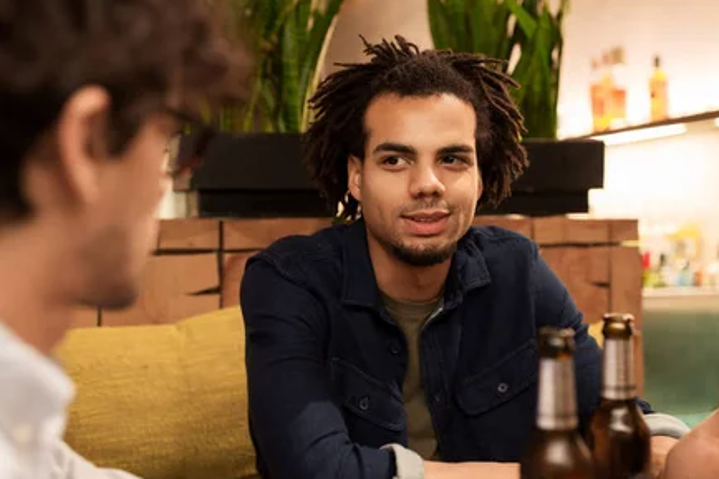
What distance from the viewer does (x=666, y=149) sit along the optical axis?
4090 mm

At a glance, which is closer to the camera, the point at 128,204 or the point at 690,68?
the point at 128,204

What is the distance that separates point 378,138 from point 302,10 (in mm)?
941

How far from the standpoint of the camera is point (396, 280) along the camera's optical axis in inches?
60.9

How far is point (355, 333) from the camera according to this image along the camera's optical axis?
1.44 metres

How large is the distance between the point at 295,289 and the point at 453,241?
0.28 m

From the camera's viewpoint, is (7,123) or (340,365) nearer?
(7,123)

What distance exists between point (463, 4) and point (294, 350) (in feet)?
4.85

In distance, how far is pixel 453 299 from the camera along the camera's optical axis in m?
1.52

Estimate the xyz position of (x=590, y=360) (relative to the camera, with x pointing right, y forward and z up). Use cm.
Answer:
(37, 141, -19)

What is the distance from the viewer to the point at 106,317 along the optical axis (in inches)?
77.8

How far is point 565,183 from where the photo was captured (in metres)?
2.32

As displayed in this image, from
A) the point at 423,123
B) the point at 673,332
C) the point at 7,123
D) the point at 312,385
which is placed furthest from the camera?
the point at 673,332

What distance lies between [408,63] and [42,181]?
3.83ft

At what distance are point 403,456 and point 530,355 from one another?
16.6 inches

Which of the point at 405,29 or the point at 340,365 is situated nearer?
the point at 340,365

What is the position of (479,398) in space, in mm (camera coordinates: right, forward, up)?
(197, 1453, -261)

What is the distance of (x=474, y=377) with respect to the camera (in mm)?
1464

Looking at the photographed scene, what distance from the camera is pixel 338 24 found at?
22.6 ft

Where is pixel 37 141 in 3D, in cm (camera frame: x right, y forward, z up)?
(-19, 53, 6)

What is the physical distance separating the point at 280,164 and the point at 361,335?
812 mm

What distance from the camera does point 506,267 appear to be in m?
1.57

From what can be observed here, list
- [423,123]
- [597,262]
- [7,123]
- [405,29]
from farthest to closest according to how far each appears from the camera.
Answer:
[405,29], [597,262], [423,123], [7,123]
